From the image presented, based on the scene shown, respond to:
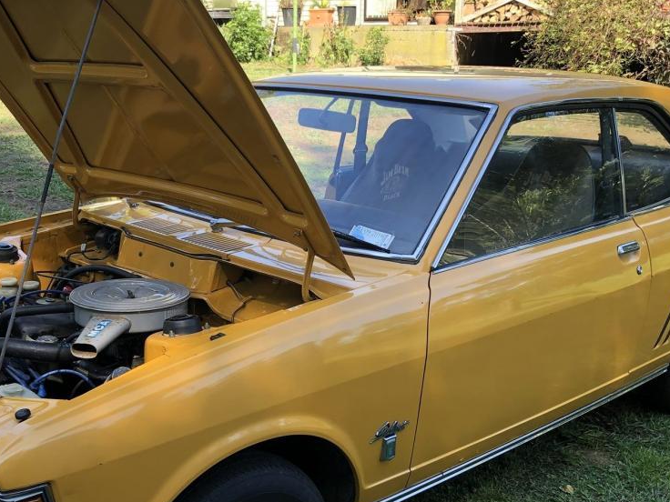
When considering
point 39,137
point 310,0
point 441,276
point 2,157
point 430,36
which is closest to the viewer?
point 441,276

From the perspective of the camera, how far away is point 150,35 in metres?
2.35

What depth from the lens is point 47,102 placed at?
3.21m

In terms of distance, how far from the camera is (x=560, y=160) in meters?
3.40

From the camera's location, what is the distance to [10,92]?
128 inches

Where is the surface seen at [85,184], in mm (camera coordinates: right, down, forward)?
(-1096, -293, 3507)

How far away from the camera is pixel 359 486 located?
2.57 meters

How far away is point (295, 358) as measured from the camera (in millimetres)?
2317

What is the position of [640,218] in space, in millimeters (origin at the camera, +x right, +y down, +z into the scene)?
(1306, -134, 3546)

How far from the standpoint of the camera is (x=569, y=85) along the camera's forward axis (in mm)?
3493

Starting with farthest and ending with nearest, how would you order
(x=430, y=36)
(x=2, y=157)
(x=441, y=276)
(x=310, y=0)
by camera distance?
(x=310, y=0), (x=430, y=36), (x=2, y=157), (x=441, y=276)

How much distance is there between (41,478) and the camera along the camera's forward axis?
184 centimetres

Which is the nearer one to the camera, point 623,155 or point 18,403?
point 18,403

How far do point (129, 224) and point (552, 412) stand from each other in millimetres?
1923

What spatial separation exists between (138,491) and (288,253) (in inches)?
47.4

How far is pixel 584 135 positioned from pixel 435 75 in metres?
0.70

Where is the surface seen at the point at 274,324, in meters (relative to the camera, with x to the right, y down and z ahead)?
(-0.18, 0.22, 2.37)

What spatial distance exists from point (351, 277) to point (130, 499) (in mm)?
1034

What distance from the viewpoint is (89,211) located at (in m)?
3.68

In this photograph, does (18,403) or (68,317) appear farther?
(68,317)

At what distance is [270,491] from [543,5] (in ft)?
43.0

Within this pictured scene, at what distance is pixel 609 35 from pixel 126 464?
11372mm

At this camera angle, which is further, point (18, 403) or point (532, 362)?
point (532, 362)
